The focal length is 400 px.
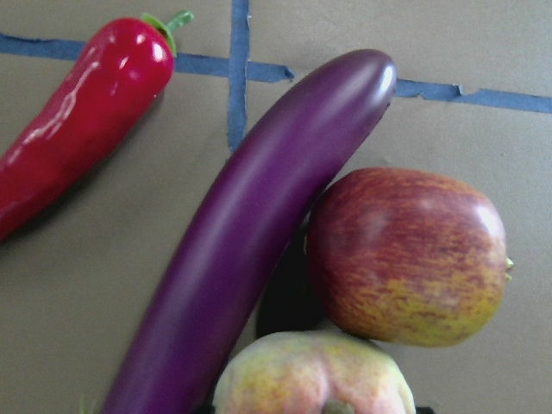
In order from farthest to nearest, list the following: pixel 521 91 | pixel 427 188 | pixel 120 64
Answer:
pixel 521 91 > pixel 120 64 > pixel 427 188

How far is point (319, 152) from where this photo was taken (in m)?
0.164

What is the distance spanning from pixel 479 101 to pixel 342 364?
0.569ft

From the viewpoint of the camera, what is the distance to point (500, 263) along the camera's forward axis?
0.461 feet

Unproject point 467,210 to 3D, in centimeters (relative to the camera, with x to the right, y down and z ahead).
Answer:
(6.6, 0.1, 13.8)

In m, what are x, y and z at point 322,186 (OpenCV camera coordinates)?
(0.019, -0.008, 0.169)

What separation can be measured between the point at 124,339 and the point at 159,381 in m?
0.038

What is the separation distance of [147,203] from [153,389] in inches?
3.19

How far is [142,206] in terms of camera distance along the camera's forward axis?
0.613 ft

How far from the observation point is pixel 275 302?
19.2 centimetres

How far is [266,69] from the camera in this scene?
205mm

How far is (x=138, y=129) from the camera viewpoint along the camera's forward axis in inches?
7.49

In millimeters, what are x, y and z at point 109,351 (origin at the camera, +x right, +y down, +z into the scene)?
(-74, 65, 177)

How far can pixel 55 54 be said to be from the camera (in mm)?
187

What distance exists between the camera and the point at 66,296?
0.580 ft

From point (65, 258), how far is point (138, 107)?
7.5cm

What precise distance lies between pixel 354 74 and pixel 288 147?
0.044 metres

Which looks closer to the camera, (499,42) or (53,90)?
(53,90)

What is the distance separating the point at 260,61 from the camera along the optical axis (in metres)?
0.205

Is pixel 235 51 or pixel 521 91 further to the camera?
pixel 521 91

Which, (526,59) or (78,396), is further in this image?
(526,59)

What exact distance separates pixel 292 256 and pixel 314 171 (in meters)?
0.051

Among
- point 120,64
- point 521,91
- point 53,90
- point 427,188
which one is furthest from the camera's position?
point 521,91
